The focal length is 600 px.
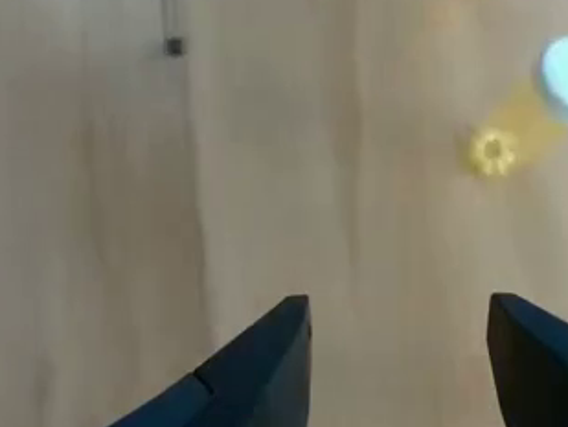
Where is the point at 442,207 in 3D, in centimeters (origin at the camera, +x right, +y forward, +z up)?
(5.9, 21.8, 0.2)

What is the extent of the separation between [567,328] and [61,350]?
0.288 m

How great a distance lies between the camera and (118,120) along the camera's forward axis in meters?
0.365

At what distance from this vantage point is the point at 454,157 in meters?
0.226

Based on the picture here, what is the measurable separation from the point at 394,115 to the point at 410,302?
0.237 ft

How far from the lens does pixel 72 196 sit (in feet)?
1.139

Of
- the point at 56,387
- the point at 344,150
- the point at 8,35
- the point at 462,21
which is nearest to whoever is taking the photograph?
the point at 344,150

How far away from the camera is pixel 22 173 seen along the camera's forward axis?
34.6 centimetres

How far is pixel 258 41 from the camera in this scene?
0.742ft

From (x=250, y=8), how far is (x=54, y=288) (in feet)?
0.617

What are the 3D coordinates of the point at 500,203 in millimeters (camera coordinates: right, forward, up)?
(84, 223, 4)

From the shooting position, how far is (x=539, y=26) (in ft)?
0.829

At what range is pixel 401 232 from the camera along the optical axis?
0.697 ft

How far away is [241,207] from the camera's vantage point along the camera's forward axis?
205 mm

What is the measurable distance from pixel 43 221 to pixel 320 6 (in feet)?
0.648

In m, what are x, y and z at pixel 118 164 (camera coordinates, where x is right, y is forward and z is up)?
(-0.094, 0.357, 0.028)

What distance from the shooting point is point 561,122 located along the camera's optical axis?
172 millimetres

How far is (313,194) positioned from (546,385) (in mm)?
138

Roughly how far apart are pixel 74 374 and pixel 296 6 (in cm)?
21.5

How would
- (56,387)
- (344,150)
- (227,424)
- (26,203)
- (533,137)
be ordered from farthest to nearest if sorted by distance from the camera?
(26,203) > (56,387) > (344,150) > (533,137) > (227,424)

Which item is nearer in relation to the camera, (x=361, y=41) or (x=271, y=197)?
(x=271, y=197)

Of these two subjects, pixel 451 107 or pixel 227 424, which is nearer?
pixel 227 424

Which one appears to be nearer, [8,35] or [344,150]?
[344,150]
